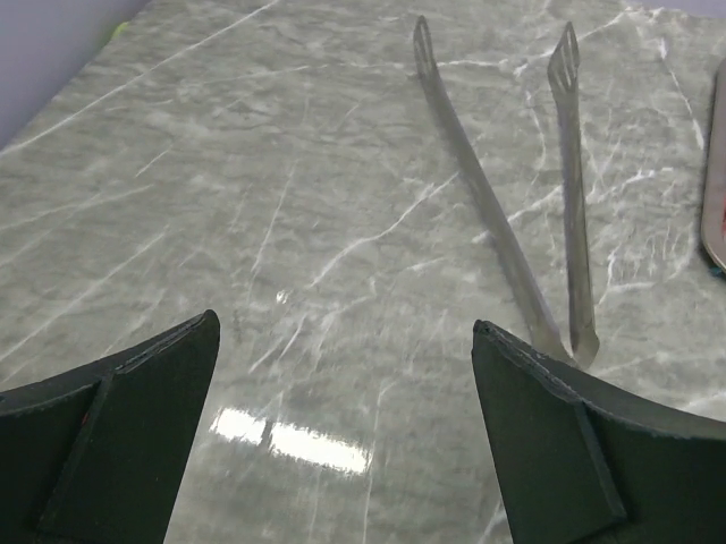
(1) Next, the distance between pixel column 51, row 120 and pixel column 357, row 70. Give it in m. Format: JSON
Solution: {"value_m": 0.22}
(2) How far away from the viewer does pixel column 187, row 178 sit? Give it in m. Format: JSON
Solution: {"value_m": 0.28}
(3) the camera and pixel column 148, row 64 more than 0.2 m apart? Format: JSON
Solution: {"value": true}
(4) How far does the camera sit from pixel column 142, row 462? Give it in m. Format: JSON
Solution: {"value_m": 0.10}
(5) What's the camera's distance to pixel column 357, row 70? Give it in m. Format: JSON
Solution: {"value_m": 0.35}
(6) What distance separates pixel column 218, row 111 from the camera? Give it in m. Format: JSON
Solution: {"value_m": 0.32}
(7) Is pixel column 51, row 120 in excess of 0.53 m from the lens? Format: JSON
Solution: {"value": false}
